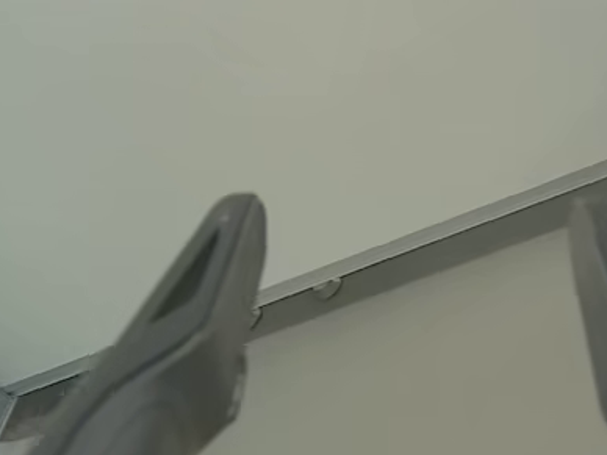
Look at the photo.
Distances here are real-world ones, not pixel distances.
measured distance the spot at pixel (144, 268) to the spot at pixel (28, 266)	117 millimeters.
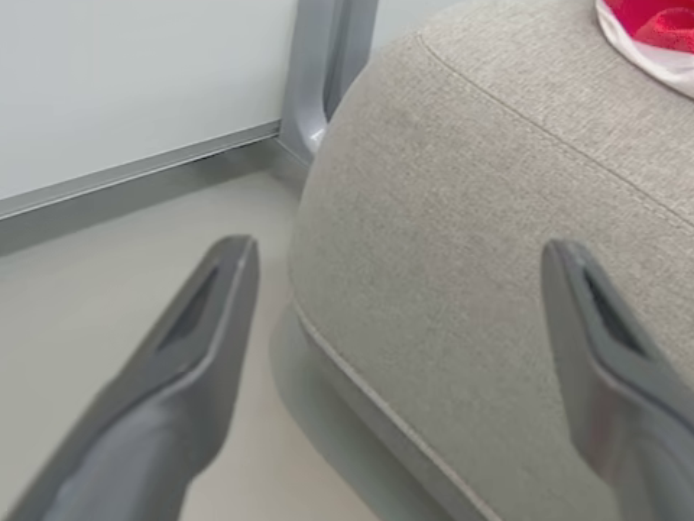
measured distance the spot at pixel (456, 133) to the spot at pixel (145, 471)	318 millimeters.
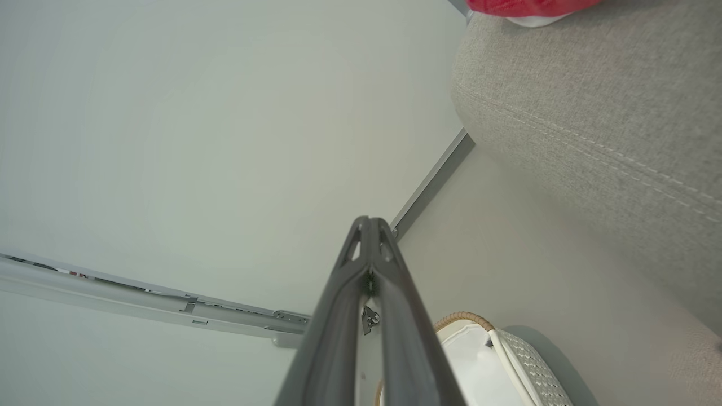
measured distance the spot at pixel (186, 53) to the spot at pixel (465, 119)	499 millimeters.
